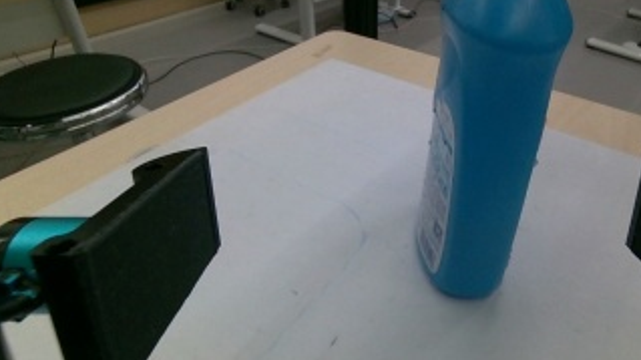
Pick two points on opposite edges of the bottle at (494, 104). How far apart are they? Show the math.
True span: about 5.2 cm
Endpoints: (435, 97), (545, 110)
Span in the image = sqrt((545 - 435)^2 + (110 - 97)^2) = 111 px
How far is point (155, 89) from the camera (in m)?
1.760
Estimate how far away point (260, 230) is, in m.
0.291
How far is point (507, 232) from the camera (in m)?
0.224
